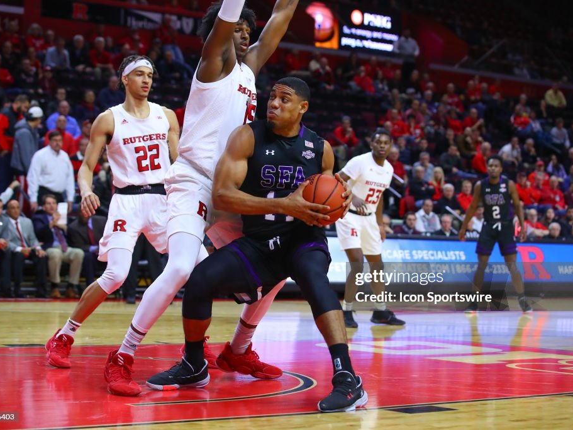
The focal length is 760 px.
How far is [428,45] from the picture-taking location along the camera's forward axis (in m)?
25.8

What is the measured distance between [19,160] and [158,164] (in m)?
7.29

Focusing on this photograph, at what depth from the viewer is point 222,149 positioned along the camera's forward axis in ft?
15.5

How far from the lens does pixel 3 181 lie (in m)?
12.4

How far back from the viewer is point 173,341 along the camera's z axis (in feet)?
22.4

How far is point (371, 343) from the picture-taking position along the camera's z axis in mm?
7097

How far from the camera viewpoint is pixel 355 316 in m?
10.2

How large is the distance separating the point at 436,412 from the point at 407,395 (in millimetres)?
492

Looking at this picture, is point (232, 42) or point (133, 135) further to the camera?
point (133, 135)

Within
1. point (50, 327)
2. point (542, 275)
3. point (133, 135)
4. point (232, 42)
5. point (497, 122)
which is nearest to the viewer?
point (232, 42)

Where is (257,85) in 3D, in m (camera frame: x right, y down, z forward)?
(-0.65, -2.88, 17.03)

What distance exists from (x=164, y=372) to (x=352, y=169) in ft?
16.1

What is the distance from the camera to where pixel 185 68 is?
17615 mm

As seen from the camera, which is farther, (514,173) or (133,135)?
(514,173)

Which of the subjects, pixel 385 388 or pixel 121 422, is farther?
pixel 385 388

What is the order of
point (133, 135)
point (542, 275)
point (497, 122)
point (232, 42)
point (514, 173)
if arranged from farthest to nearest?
point (497, 122) → point (514, 173) → point (542, 275) → point (133, 135) → point (232, 42)

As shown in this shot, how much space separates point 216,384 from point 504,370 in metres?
2.15

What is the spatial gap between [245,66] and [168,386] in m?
2.08

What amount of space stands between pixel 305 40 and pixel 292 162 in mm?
19230

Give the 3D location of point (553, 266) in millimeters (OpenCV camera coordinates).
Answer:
(5139, 994, 14742)

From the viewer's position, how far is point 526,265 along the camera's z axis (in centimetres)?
1428

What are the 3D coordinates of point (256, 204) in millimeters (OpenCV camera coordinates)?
(-168, -60, 4257)

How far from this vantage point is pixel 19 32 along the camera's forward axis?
18564 millimetres
